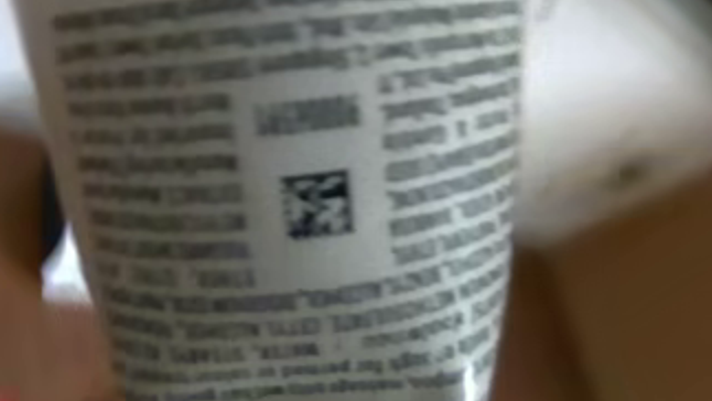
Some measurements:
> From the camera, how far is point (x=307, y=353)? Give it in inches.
2.7 inches, roughly.
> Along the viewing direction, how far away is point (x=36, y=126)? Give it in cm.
About 57.0 centimetres from the camera.
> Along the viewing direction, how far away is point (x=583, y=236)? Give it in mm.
I'd say 1178 millimetres.
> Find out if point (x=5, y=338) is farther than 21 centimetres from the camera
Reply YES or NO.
YES
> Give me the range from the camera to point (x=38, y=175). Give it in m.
Depth: 0.582 metres.
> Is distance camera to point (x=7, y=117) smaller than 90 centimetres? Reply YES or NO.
YES
